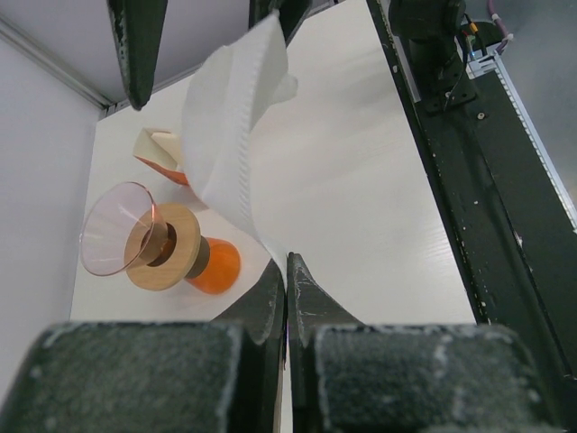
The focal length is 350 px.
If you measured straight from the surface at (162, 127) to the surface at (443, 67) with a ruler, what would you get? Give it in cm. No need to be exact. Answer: 57 centimeters
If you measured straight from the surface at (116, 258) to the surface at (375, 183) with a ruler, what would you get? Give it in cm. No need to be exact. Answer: 37 centimeters
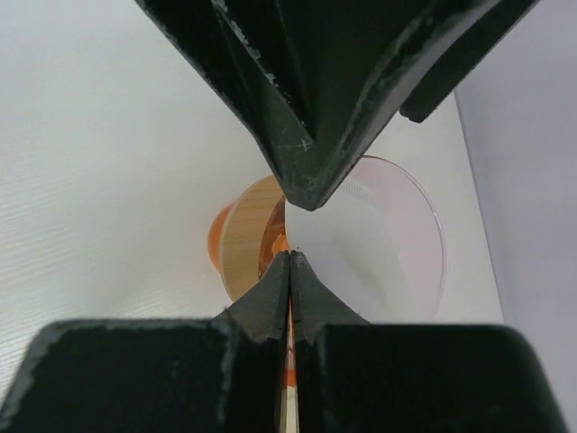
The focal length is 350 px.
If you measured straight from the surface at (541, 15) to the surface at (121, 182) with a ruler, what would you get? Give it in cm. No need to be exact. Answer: 49 centimeters
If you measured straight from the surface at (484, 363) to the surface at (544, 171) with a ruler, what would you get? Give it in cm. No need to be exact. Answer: 51 centimeters
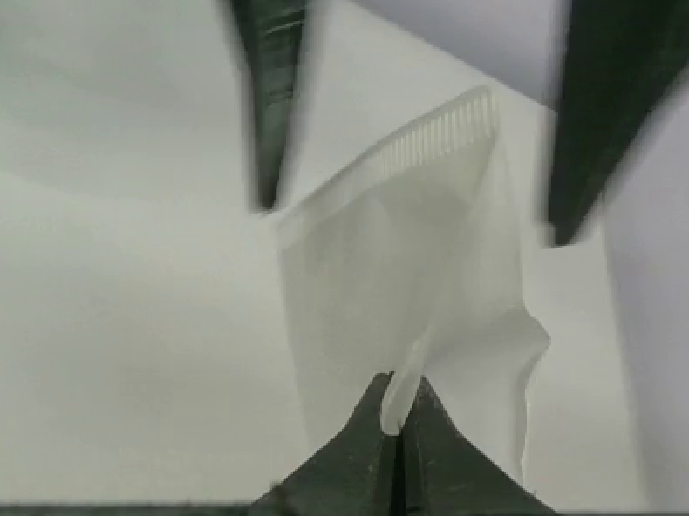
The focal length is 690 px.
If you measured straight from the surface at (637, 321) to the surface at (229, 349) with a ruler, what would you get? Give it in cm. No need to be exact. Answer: 54 centimeters
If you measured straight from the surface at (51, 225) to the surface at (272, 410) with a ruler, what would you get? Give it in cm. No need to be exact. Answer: 19 centimeters
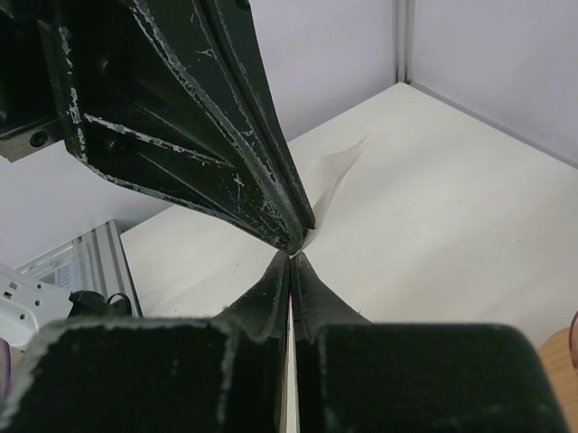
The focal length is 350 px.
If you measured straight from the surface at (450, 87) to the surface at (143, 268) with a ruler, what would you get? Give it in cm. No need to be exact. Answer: 71 centimeters
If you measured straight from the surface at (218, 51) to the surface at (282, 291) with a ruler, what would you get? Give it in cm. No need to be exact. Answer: 7 centimeters
